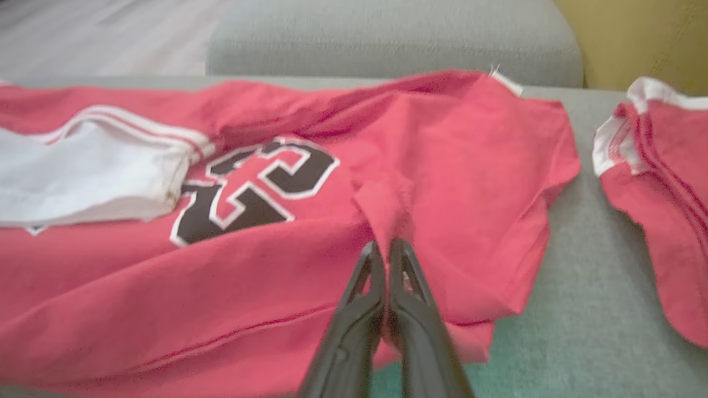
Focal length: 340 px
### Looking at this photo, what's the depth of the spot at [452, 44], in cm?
~45.9 centimeters

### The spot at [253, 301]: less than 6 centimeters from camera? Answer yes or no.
no

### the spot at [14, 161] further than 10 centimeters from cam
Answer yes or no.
yes

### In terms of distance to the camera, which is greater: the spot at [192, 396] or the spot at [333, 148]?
the spot at [333, 148]

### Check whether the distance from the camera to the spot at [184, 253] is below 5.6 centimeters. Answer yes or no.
no

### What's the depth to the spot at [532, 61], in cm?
~45.2 centimeters

